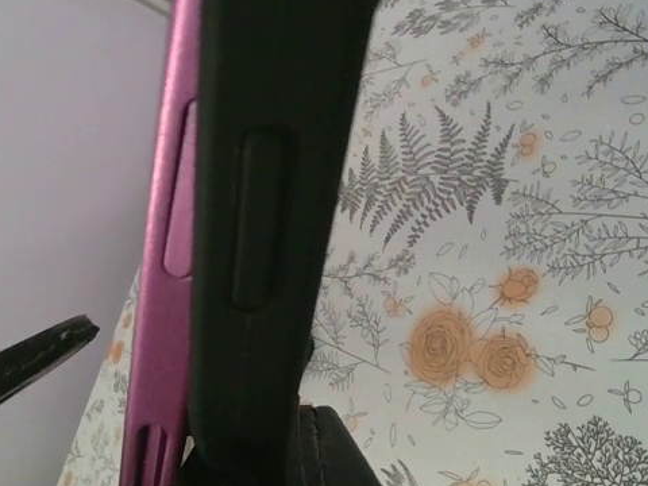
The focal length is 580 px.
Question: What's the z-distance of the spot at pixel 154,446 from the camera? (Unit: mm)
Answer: The depth is 77 millimeters.

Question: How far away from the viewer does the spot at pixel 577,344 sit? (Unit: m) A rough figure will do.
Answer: Looks like 0.28 meters.

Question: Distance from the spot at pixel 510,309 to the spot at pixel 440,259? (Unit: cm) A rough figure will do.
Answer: Straight line: 6 centimeters.

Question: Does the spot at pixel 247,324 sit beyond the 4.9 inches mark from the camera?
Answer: nope

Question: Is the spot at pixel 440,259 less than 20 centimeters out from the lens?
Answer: nope

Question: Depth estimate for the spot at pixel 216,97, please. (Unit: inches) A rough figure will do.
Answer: Depth: 2 inches.

